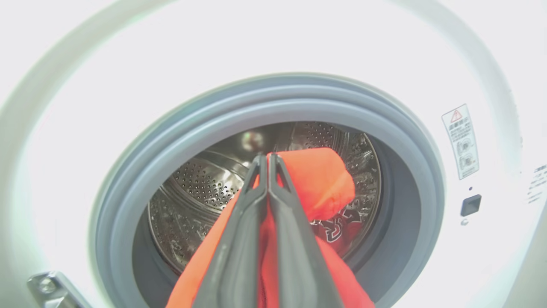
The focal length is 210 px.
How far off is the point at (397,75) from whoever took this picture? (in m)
About 0.152 m.
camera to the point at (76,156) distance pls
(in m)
About 0.144 m.
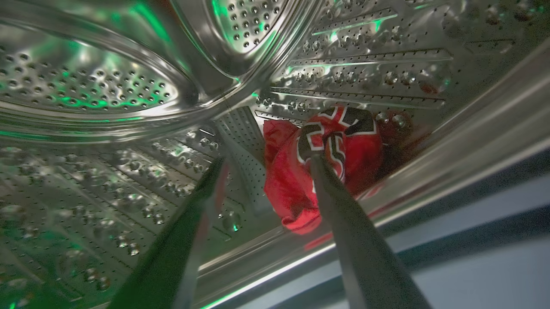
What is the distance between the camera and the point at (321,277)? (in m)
About 0.168 m.
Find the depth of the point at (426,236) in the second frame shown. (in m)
About 0.129 m.
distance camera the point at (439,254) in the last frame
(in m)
About 0.124 m.
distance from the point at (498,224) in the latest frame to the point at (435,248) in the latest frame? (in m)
About 0.035 m.
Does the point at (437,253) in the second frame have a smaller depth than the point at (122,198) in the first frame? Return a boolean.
True
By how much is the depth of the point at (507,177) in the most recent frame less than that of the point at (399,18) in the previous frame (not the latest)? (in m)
0.036 m.
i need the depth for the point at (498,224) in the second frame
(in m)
About 0.103 m.
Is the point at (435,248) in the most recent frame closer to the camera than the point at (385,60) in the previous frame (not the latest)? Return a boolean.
True
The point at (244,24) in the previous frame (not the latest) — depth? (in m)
About 0.128 m.
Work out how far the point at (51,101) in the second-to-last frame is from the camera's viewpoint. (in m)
About 0.122 m.
